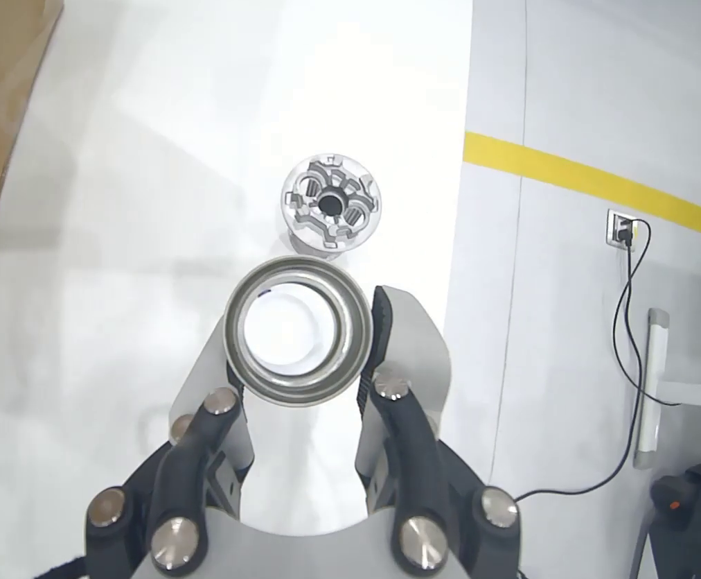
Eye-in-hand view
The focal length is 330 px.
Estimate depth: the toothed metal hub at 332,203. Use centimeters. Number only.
19.7
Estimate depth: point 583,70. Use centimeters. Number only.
120.5
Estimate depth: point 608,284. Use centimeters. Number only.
107.1
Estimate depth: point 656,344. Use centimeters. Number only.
105.9
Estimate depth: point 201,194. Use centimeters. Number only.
23.7
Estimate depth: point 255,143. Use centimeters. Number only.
24.9
